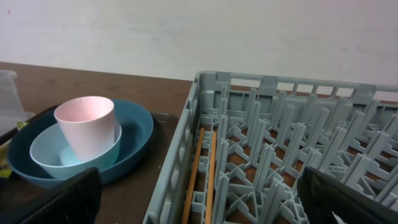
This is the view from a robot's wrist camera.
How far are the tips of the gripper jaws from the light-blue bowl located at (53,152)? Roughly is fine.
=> The Euclidean distance from the gripper fingertips to the light-blue bowl located at (53,152) is 292 mm.
